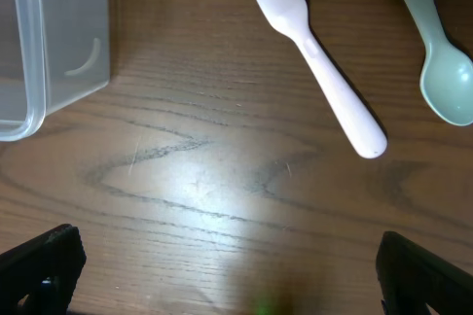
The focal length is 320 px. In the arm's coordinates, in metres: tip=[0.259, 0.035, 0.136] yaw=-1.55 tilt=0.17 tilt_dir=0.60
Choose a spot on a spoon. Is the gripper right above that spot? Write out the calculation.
Spoon: pixel (449, 78)
Spot straight below the gripper: (244, 129)
Offset right in the image ≈ 0.131 m
Offset up in the image ≈ 0.042 m
Image right, in the arm's axes = (cos(yaw), sin(yaw)) = (cos(-1.55), sin(-1.55)) = (0.021, -1.000)
Image up, in the arm's axes = (-sin(yaw), cos(yaw)) = (1.000, 0.021)
Move = offset right × image right + offset up × image up = 0.131 × (0.021, -1.000) + 0.042 × (1.000, 0.021) = (0.045, -0.130) m
Goal = tip + move = (0.259, 0.035) + (0.045, -0.130) = (0.304, -0.095) m
Length of the move = √(0.045² + (-0.130)²) = 0.138 m
Lined up (within 0.02 m)? 0.138 ≥ 0.02, so no
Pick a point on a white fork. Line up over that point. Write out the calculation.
White fork: pixel (282, 4)
Spot straight below the gripper: (244, 129)
Offset right in the image ≈ 0.023 m
Offset up in the image ≈ 0.086 m
Image right, in the arm's axes = (cos(yaw), sin(yaw)) = (cos(-1.55), sin(-1.55)) = (0.021, -1.000)
Image up, in the arm's axes = (-sin(yaw), cos(yaw)) = (1.000, 0.021)
Move = offset right × image right + offset up × image up = 0.023 × (0.021, -1.000) + 0.086 × (1.000, 0.021) = (0.086, -0.021) m
Goal = tip + move = (0.259, 0.035) + (0.086, -0.021) = (0.345, 0.014) m
Length of the move = √(0.086² + (-0.021)²) = 0.089 m
Lined up already (within 0.02 m)? 0.089 ≥ 0.02, so no
